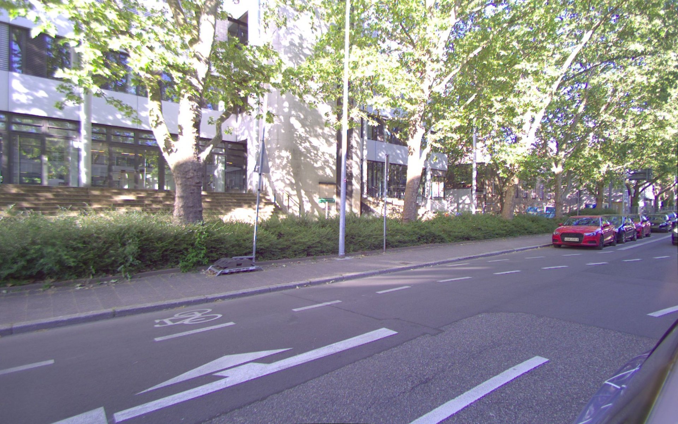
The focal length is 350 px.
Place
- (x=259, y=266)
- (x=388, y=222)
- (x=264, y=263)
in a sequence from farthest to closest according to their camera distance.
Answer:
(x=388, y=222)
(x=264, y=263)
(x=259, y=266)

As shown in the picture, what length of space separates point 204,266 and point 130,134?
14.4 m

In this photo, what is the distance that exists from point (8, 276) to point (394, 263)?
8243 millimetres

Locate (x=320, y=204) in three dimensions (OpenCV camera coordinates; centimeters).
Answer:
(-80, -17, 2035)

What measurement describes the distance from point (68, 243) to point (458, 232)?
13.4 meters

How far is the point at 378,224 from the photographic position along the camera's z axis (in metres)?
13.2

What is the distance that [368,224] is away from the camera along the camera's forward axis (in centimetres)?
1284

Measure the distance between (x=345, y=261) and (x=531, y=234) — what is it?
14.8 m

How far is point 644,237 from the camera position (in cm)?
2050

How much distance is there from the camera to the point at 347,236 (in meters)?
11.6

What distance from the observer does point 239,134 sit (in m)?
21.8

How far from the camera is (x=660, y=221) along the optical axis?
2741 centimetres

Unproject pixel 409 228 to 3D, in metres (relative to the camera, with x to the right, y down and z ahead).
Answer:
(2.87, 0.76, 13.37)

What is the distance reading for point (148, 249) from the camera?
295 inches

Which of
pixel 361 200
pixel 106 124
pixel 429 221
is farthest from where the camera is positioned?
pixel 361 200

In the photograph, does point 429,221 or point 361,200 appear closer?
point 429,221

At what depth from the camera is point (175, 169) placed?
844 cm

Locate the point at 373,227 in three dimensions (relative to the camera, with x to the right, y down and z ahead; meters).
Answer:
(1.37, 0.66, 12.43)

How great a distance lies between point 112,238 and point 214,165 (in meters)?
16.4

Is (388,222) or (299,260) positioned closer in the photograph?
(299,260)

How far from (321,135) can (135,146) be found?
33.0 feet

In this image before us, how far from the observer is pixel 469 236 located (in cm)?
1620

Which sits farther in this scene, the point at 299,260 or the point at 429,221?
the point at 429,221
